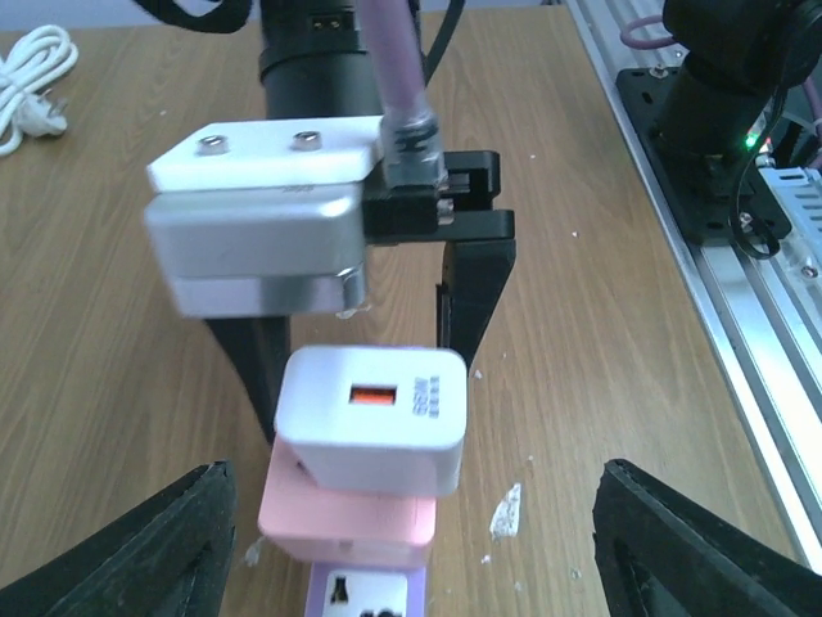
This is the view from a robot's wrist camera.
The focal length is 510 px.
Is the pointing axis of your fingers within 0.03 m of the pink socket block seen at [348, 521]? no
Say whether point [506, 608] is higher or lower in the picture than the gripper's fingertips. lower
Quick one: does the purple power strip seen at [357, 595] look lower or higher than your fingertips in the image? lower
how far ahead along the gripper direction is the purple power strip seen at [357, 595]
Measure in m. 0.058 m
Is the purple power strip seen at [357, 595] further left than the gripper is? yes
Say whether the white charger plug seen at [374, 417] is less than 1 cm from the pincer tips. no
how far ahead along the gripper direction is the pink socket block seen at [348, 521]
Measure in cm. 4.3 cm
